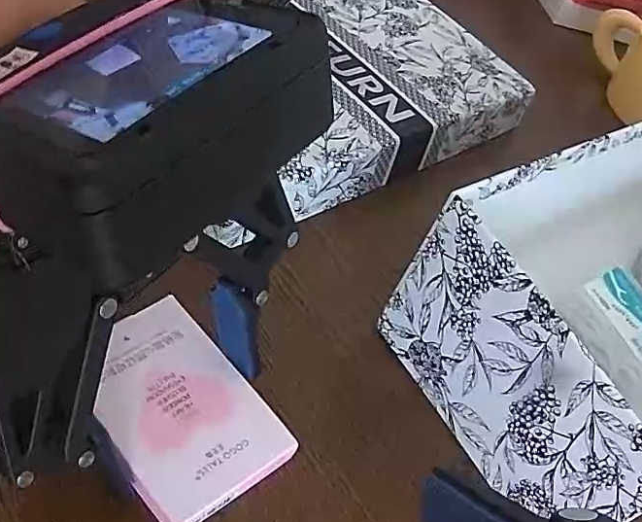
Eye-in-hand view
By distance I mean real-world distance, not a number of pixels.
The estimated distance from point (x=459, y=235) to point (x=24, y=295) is 0.19 meters.
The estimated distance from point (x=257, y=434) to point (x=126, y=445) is 0.06 meters.
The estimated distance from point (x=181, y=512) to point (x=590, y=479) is 0.17 meters.
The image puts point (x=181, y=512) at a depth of 0.27 meters.
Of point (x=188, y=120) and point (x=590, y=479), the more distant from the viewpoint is point (x=590, y=479).
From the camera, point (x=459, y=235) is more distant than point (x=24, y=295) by 0.12 meters.
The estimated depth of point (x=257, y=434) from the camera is 0.30 meters.
